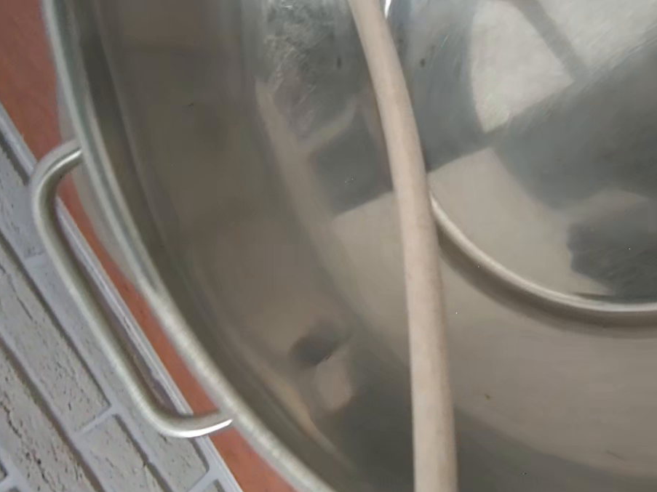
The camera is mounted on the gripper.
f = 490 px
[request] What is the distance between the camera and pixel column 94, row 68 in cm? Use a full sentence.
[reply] Measured from the camera, pixel column 94, row 68 is 15.4 cm away.
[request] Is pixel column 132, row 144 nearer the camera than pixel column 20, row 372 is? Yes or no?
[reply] Yes.
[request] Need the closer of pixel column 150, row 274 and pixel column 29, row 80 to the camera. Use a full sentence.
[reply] Looking at pixel column 150, row 274 and pixel column 29, row 80, what sits nearer the lens is pixel column 150, row 274.
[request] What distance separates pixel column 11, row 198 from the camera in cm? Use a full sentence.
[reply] The z-distance from the camera to pixel column 11, row 198 is 55.2 cm.
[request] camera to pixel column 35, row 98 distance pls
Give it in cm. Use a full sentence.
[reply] Along the camera's viewing axis, pixel column 35, row 98 is 47.1 cm out.
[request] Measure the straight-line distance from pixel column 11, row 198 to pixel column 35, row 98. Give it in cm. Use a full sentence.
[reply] The 3D distance between pixel column 11, row 198 and pixel column 35, row 98 comes to 12.3 cm.
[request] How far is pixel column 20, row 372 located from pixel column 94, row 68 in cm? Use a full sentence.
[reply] The distance separating pixel column 20, row 372 and pixel column 94, row 68 is roughly 42.3 cm.
